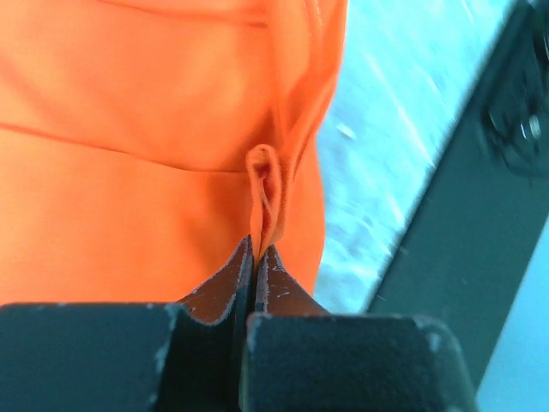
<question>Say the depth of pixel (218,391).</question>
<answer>62 millimetres.</answer>
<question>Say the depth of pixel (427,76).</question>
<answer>243 millimetres.</answer>
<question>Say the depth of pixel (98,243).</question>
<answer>174 millimetres.</answer>
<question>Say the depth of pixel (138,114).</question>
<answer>180 millimetres.</answer>
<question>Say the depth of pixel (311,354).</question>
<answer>31 millimetres.</answer>
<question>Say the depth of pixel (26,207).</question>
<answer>166 millimetres.</answer>
